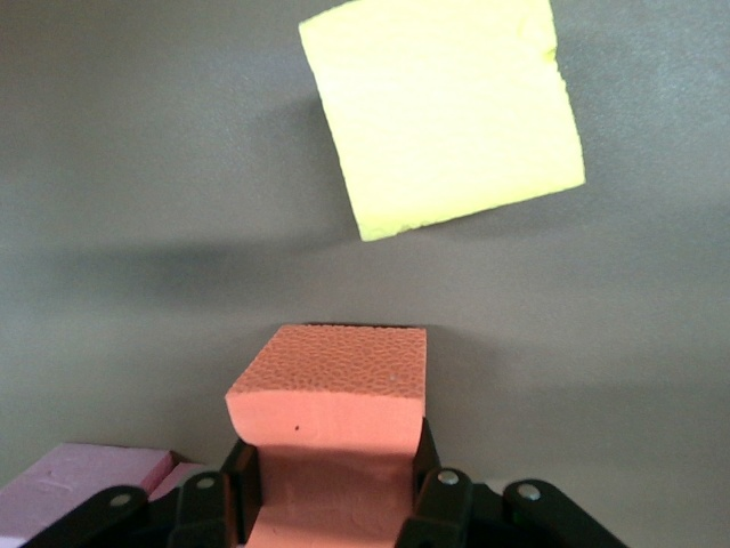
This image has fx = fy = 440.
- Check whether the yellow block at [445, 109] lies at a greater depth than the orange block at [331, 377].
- no
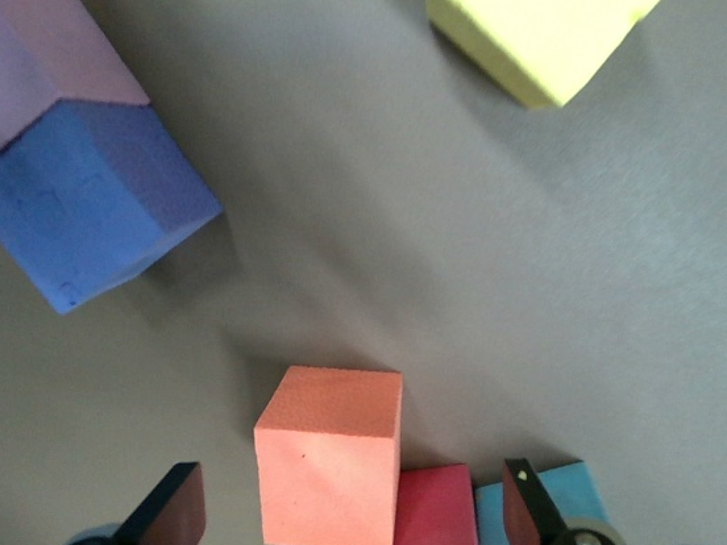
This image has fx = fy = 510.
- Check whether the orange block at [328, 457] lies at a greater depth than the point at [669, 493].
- no
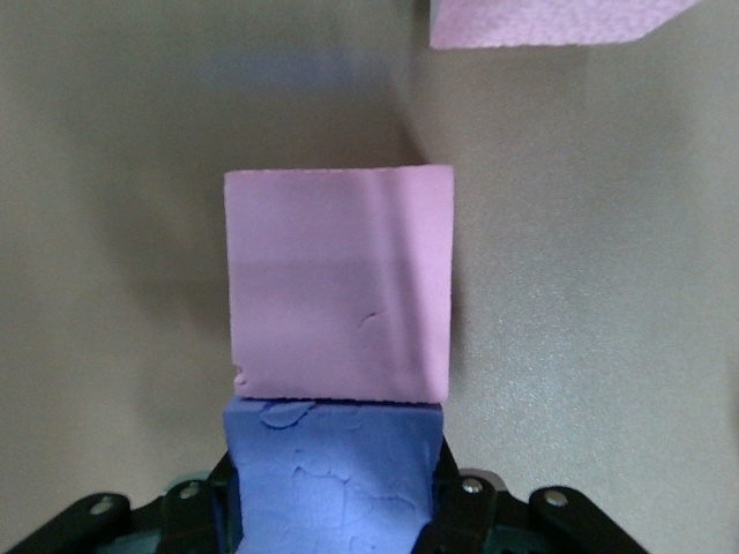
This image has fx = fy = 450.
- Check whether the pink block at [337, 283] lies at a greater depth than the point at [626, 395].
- no
